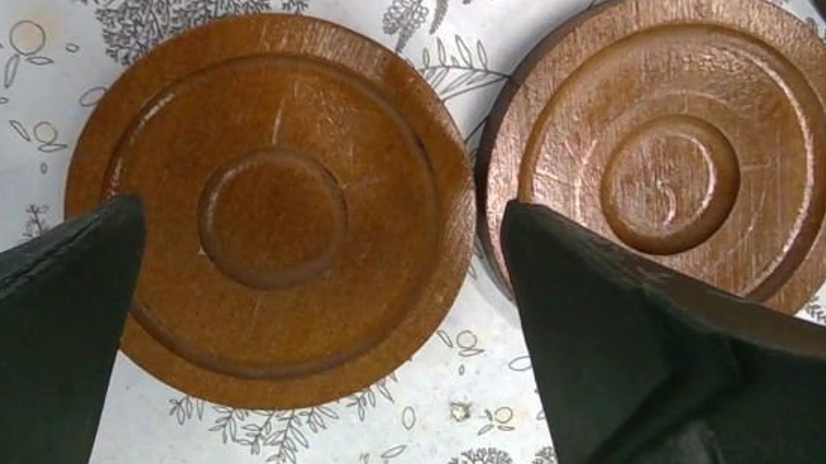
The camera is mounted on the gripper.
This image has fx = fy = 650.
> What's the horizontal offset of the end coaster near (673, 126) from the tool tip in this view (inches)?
3.9 in right
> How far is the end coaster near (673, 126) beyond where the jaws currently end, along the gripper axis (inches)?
approximately 1.5 in
